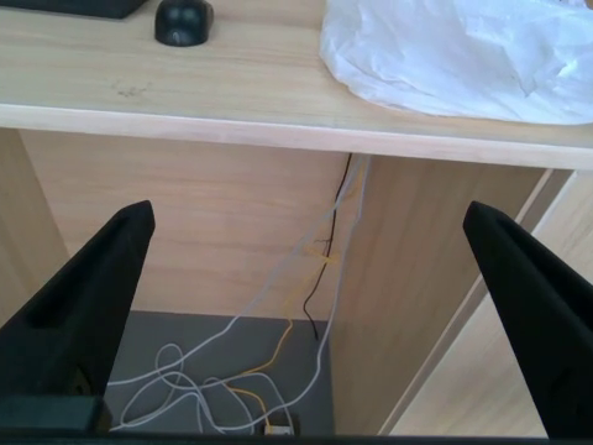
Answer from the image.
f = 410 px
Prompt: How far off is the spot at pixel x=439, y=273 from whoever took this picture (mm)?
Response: around 558 mm

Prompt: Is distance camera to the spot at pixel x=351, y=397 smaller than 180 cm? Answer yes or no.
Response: yes

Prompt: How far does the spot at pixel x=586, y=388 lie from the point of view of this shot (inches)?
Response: around 3.2 in

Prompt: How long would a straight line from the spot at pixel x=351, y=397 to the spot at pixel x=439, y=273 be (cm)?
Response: around 54.2 cm

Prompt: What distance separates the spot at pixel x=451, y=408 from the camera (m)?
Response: around 0.641 m

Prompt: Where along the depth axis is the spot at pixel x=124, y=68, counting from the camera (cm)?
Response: around 35.2 cm

